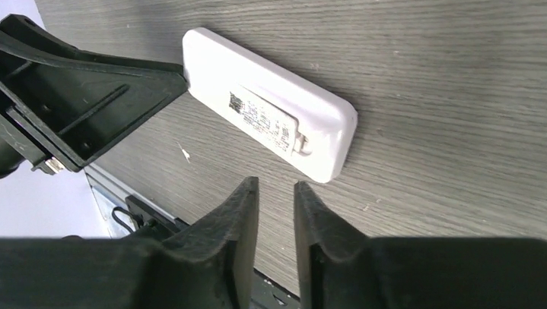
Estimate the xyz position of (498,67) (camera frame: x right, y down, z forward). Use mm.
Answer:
(82, -32, 116)

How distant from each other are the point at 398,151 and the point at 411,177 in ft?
0.047

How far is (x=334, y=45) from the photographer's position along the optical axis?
16.0 centimetres

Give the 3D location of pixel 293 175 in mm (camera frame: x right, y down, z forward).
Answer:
(13, 14, 219)

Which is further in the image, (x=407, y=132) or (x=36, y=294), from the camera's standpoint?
(x=407, y=132)

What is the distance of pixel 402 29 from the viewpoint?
13.4cm

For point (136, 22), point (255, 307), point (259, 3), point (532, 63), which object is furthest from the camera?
point (255, 307)

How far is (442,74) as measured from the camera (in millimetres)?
130

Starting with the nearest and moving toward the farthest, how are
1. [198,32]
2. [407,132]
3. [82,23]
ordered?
[407,132] < [198,32] < [82,23]

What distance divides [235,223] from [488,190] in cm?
11.0

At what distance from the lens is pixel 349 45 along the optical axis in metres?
0.154

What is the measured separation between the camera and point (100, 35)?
1.146ft

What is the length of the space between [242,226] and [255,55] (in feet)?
0.420

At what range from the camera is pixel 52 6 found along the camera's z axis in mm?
416

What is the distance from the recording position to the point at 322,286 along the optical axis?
0.051 metres

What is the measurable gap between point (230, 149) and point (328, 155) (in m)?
0.113

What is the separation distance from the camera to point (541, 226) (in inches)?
4.97

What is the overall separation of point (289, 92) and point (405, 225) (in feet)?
0.305

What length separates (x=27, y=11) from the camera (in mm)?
490

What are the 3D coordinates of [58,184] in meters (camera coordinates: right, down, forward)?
(-0.400, 0.055, 0.620)

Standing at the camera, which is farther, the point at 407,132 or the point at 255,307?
the point at 255,307

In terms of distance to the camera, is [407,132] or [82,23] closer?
[407,132]

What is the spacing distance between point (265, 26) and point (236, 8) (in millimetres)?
24
